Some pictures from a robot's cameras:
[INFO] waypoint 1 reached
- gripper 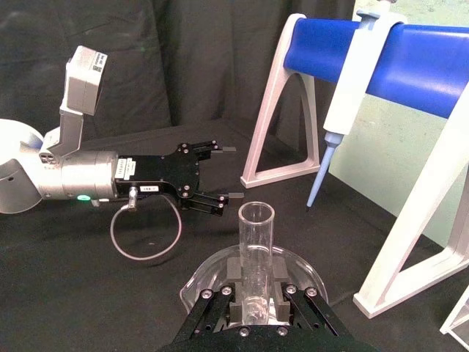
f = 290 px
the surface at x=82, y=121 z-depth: 26.0 cm.
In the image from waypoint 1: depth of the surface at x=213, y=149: 38.6 cm.
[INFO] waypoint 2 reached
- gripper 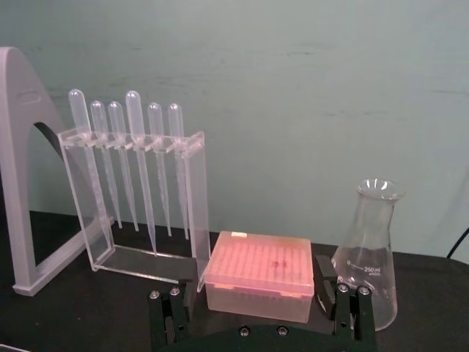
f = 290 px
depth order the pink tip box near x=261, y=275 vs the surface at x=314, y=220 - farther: The surface at x=314, y=220.
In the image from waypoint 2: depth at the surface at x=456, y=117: 59.5 cm.
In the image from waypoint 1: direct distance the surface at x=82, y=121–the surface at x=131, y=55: 44.8 cm.
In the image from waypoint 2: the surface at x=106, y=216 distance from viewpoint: 37.6 cm.
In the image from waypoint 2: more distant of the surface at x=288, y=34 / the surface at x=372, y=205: The surface at x=288, y=34.
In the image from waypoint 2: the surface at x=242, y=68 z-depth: 63.5 cm.
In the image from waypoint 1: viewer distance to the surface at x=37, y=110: 63.7 cm.
